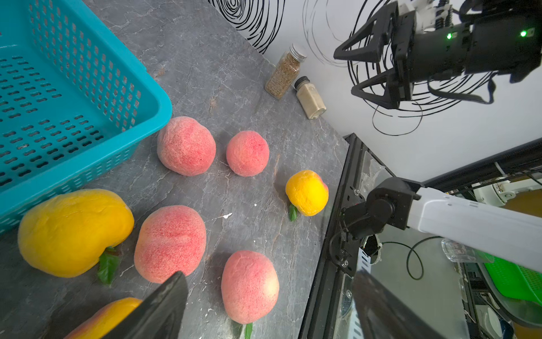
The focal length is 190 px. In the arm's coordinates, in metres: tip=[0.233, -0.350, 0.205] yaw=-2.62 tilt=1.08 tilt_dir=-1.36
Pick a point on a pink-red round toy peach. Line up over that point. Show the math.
Pink-red round toy peach: pixel (170, 243)
Going straight down, the gripper lands at: (192, 285)
Error right in the picture: about -0.041 m
Error up in the picture: about 0.033 m
Picture right, in the arm's axes = (cos(yaw), sin(yaw)) = (cos(-2.62), sin(-2.62)) = (-0.867, -0.498)
Picture up, in the arm's axes = (-sin(yaw), cos(yaw)) = (0.498, -0.867)
Move = error right * picture right + error up * picture up = -0.041 * (-0.867, -0.498) + 0.033 * (0.498, -0.867) = (0.052, -0.008) m
Target = tip + move = (0.233, -0.350) + (0.052, -0.008) = (0.285, -0.358) m
Length of the move = sqrt(0.052^2 + (-0.008)^2) = 0.053 m
Lined up already (within 0.02 m)? 0.053 >= 0.02, so no
